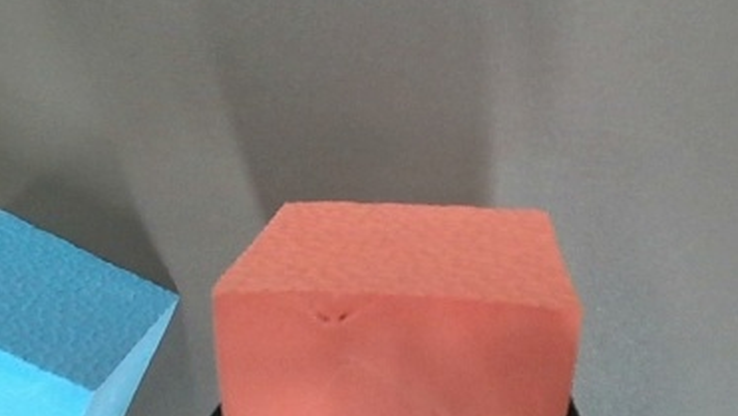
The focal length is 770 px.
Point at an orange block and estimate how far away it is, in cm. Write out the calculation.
Pixel: (396, 339)
Edges: (223, 408), (565, 408)
Span in pixels = 565 − 223 = 342 px
Actual span ≈ 5.5 cm
Depth = focal length × actual span ÷ span in pixels = 770 × 5.5 ÷ 342 = 12.4 cm
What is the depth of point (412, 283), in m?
0.12
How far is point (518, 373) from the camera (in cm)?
12.2
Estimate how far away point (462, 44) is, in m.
0.22
